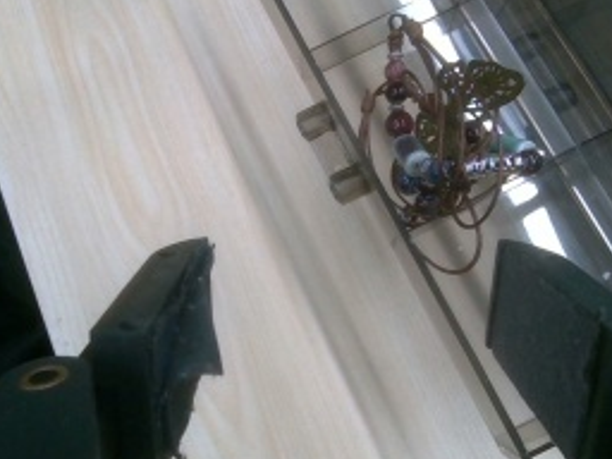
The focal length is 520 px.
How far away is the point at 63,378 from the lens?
0.07 m

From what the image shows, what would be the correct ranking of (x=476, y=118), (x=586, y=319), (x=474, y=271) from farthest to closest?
(x=474, y=271)
(x=476, y=118)
(x=586, y=319)

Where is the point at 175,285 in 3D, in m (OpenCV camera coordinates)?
(-0.021, 0.009, 0.083)

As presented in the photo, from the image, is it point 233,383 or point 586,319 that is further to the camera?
point 233,383

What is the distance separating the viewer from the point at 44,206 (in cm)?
23.8

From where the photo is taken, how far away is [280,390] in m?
0.22

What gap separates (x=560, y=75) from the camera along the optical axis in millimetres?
261

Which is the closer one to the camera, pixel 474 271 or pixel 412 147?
pixel 412 147

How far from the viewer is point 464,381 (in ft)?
0.74

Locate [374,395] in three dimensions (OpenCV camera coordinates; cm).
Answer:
(3.0, 7.2, 22.5)

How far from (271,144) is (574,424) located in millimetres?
194

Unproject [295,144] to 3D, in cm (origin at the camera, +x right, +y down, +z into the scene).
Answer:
(-0.5, -4.0, 24.9)

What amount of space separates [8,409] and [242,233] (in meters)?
0.18

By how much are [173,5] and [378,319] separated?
0.19m

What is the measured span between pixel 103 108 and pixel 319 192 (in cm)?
11.2

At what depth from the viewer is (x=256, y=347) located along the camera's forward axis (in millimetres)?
227

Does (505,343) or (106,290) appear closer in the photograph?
(505,343)

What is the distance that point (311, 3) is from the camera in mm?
266

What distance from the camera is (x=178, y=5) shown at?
26.4cm

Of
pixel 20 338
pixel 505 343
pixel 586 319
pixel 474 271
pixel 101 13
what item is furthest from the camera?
pixel 20 338

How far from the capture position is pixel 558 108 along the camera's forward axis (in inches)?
10.10

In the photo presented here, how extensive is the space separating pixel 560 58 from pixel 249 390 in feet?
0.73

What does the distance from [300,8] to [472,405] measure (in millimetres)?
208
